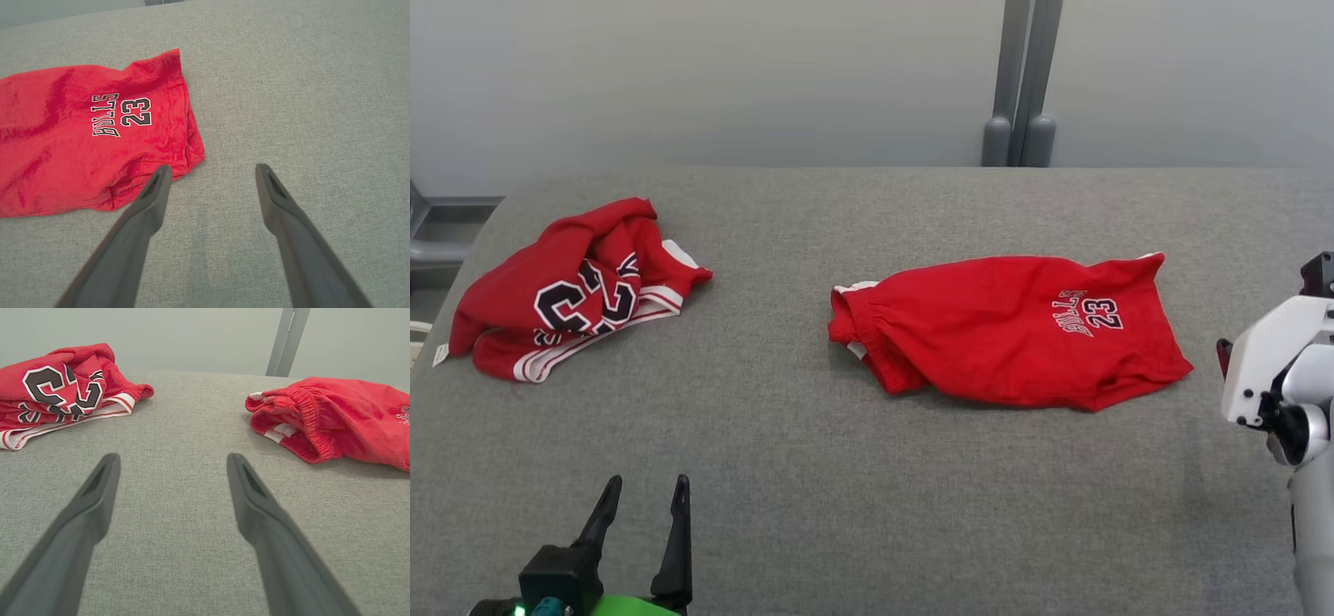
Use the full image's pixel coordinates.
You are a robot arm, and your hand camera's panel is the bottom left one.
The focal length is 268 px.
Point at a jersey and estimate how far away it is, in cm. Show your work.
Location: (34, 401)
Edge pixels: (35, 358), (57, 429)
Size in pixels = √((57 - 35)² + (429 - 358)²) = 74 px
Physical size ≈ 8.5 cm
Distance = focal length · physical size / size in pixels = 268 · 8.5 / 74 = 30.8 cm
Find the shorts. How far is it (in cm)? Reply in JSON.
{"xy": [362, 423], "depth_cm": 26.6}
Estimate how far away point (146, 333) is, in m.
0.765
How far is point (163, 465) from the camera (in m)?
0.281
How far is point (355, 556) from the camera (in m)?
0.216
